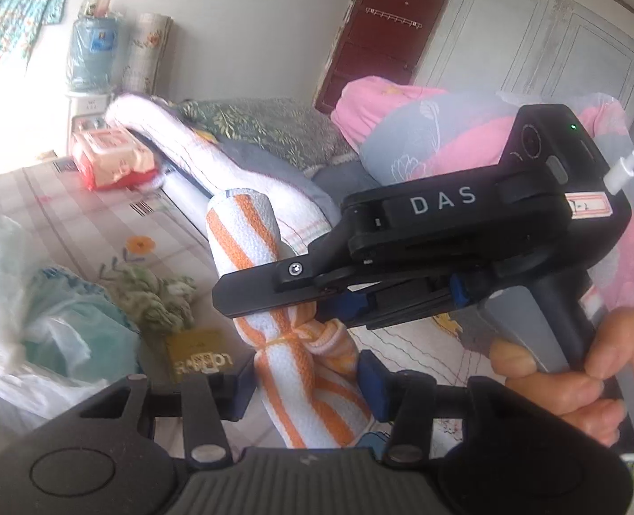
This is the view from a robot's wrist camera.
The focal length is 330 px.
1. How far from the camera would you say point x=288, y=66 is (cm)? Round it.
239cm.
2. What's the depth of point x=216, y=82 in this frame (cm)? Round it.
198cm.
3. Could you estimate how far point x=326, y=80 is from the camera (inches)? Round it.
109in.
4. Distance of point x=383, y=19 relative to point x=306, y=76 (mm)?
873mm.
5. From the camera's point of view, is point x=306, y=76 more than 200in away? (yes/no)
No.
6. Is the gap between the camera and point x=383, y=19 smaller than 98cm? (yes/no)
No.
